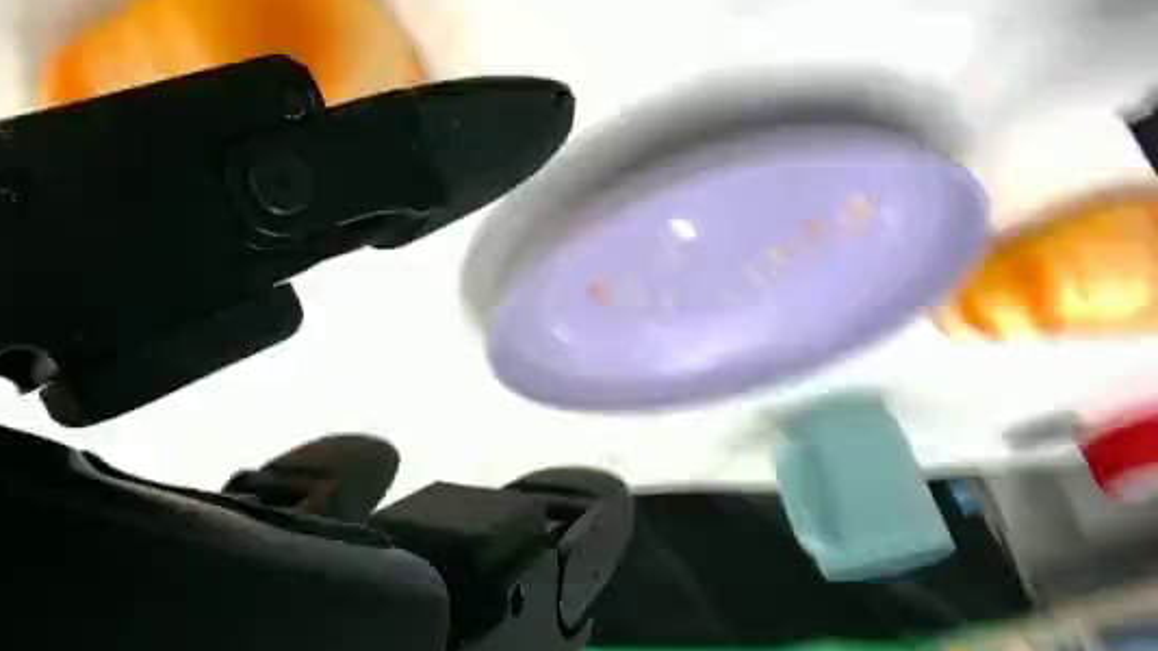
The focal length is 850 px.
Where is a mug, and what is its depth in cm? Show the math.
Pixel: (853, 487)
Endpoints: (787, 520), (915, 461)
Size in the image = √((915 − 787)² + (520 − 461)²) = 141 px
Real size ≈ 8.7 cm
Distance = focal length × real size ÷ size in the image = 850 × 8.7 ÷ 141 = 52.4 cm
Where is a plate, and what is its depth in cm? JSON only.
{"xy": [734, 267], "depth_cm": 34.9}
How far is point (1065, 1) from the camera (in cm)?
26.3
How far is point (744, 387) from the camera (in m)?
0.422
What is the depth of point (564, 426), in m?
0.471
